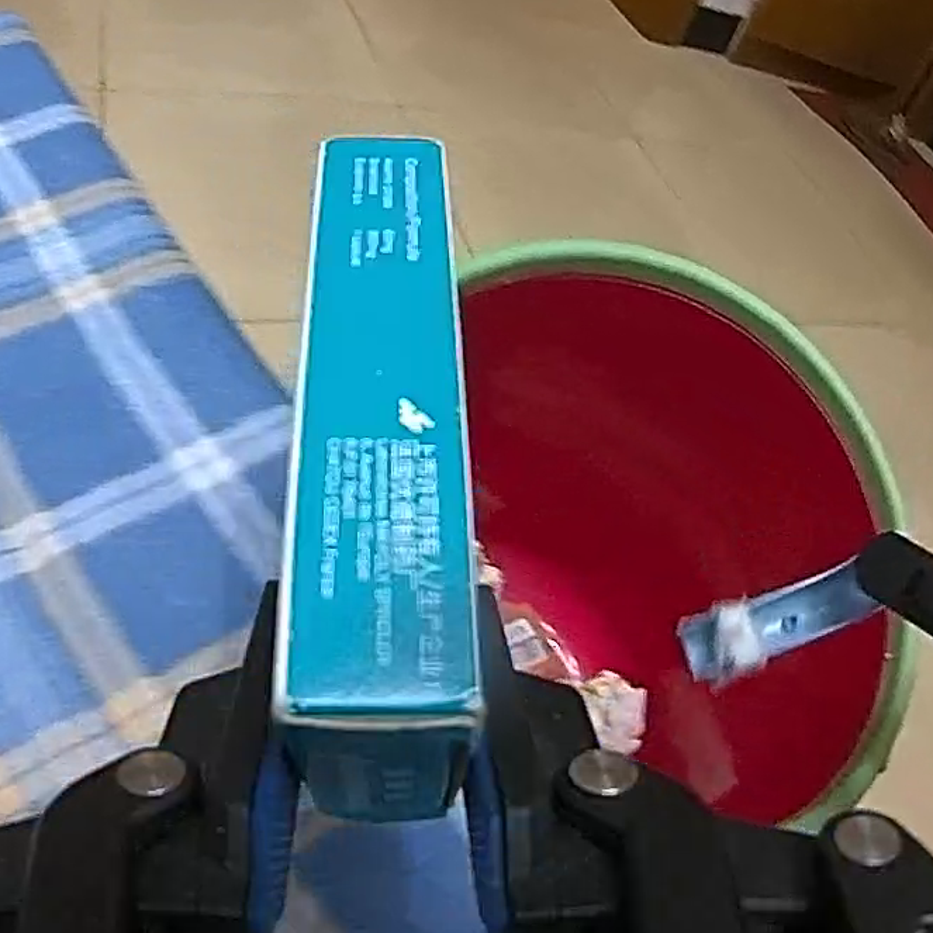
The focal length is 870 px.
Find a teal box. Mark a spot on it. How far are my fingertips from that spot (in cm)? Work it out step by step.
Where the fingertips would meet: pixel (388, 613), depth ≈ 13.1 cm
Teal box: pixel (380, 704), depth ≈ 7.6 cm
Forward = object depth − fingertip depth = 7.6 − 13.1 = -5.5 cm
Right of the fingertips ≈ -0.1 cm
Down from the fingertips ≈ -0.6 cm
Total distance = √(forward² + right² + down²) = √((-5.5)² + (-0.1)² + (-0.6)²) = 5.5 cm
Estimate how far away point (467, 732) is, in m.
0.08
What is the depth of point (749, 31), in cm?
205.9
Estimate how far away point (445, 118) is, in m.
1.45
